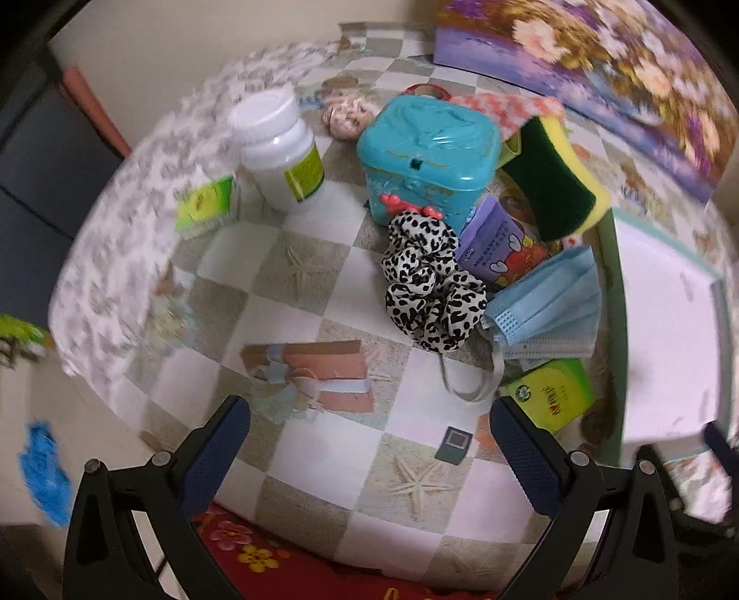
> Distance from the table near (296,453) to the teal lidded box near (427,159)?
approximately 22.2 centimeters
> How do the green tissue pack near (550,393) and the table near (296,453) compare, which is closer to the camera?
the green tissue pack
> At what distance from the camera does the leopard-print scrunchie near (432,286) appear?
approximately 18.7 centimeters
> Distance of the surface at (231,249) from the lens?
approximately 24.6 centimeters
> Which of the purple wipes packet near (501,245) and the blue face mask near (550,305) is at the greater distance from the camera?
the purple wipes packet
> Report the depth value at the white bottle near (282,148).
approximately 17.2 centimeters
